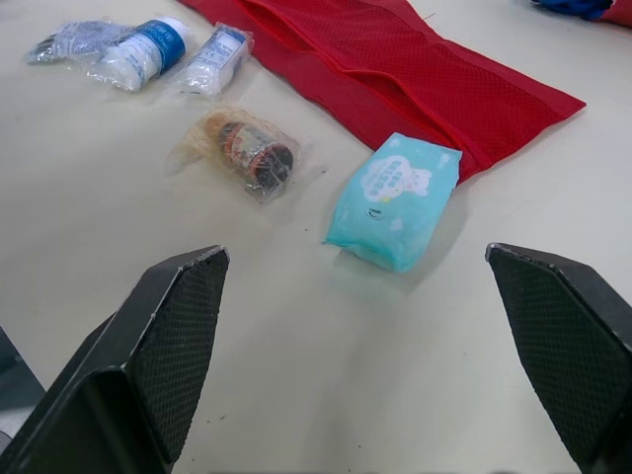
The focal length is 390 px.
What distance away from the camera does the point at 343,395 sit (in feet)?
0.498

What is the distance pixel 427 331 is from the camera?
0.170 m

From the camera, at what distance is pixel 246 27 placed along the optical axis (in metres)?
0.346

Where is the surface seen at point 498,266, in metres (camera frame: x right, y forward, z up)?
(0.045, 0.097, -0.008)

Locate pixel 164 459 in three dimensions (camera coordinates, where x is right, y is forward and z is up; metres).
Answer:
(-0.026, 0.064, -0.038)

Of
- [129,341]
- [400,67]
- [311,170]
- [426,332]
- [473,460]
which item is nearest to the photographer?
[129,341]

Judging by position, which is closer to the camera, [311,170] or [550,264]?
[550,264]

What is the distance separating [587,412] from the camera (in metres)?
0.065

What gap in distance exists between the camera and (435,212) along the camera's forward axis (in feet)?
0.630

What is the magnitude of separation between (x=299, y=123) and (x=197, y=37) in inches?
6.19

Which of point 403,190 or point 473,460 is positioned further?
point 403,190

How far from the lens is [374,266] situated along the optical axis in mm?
196

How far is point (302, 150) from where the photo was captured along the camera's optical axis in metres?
0.253

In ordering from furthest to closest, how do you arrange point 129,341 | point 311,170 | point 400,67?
1. point 400,67
2. point 311,170
3. point 129,341

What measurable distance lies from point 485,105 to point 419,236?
0.516 ft

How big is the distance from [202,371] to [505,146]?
248mm

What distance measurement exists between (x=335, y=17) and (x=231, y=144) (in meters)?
0.213

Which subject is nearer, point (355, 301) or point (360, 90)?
point (355, 301)

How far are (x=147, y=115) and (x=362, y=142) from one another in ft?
0.498

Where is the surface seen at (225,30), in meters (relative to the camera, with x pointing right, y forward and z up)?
(-0.072, 0.299, 0.161)

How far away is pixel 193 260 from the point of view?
83mm

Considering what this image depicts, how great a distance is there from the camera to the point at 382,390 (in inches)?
6.03

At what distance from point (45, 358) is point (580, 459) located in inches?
7.38
